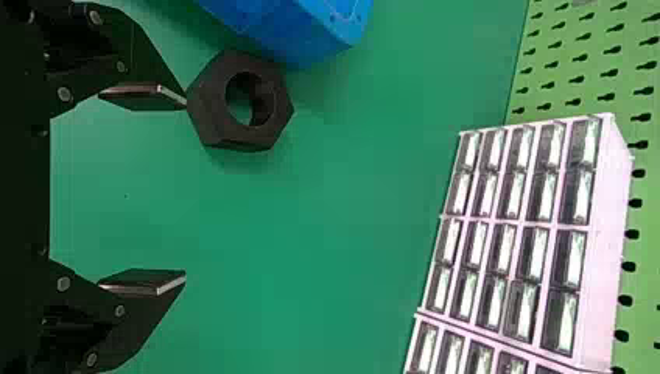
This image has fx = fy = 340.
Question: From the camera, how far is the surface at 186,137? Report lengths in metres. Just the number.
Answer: 0.320

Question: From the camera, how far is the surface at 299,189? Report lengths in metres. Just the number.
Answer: 0.403

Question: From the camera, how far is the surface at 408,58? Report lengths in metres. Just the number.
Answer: 0.526

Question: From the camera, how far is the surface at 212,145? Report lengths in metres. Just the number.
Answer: 0.316

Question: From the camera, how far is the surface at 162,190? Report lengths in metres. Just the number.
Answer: 0.307

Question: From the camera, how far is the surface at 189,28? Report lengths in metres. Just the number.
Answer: 0.316

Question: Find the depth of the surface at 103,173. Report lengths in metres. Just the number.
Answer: 0.278

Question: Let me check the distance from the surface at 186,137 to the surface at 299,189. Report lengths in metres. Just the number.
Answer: 0.140

